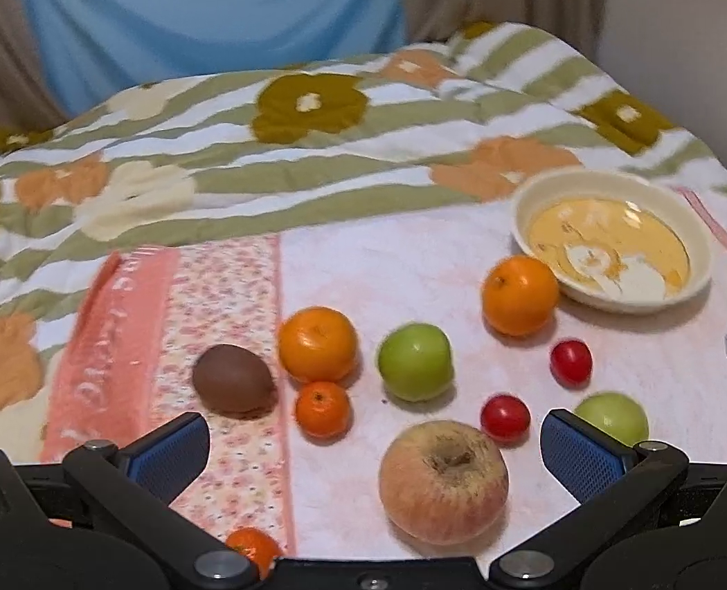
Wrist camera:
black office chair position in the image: Black office chair not visible
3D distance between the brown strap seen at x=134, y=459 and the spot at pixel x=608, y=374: Not found
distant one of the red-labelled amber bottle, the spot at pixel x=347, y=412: Red-labelled amber bottle not visible
